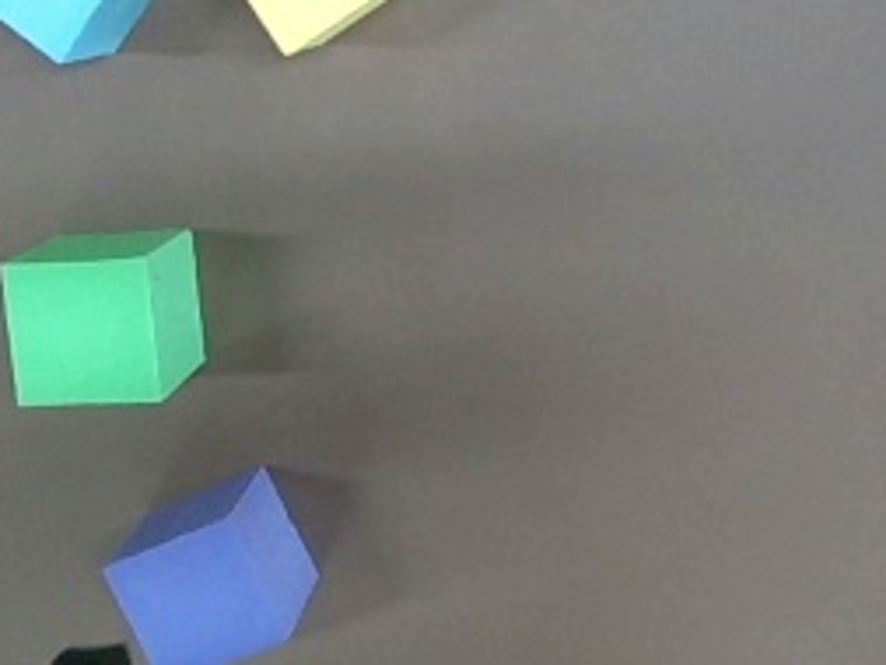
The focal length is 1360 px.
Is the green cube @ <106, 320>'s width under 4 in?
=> Yep
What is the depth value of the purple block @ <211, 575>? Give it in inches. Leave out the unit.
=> 22.2
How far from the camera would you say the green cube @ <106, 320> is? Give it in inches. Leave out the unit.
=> 21.5
